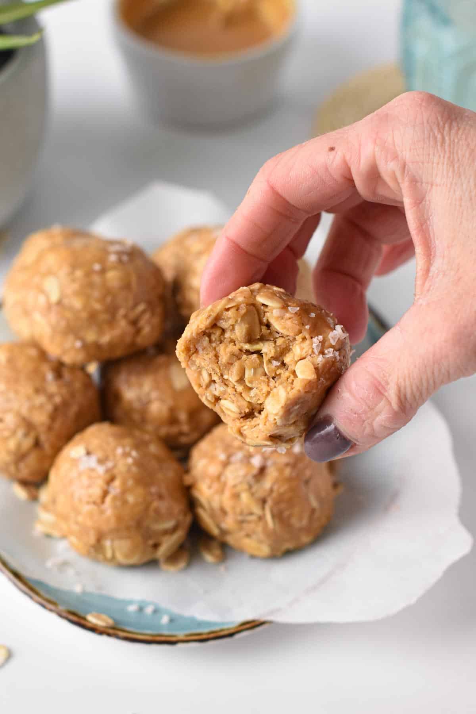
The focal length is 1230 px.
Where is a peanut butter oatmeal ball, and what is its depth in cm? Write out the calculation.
Position in the image: (264, 361)
Edge pixels: (185, 330), (328, 388)
Size in the image = sqrt((328 - 185)^2 + (388 - 330)^2) = 154 px
True size: about 3.6 cm
Distance from the camera = focal length * true size / size in the image = 1230 * 3.6 / 154 = 28.8 cm
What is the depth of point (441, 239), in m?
0.267
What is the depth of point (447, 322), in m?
0.260
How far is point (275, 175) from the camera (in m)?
0.305
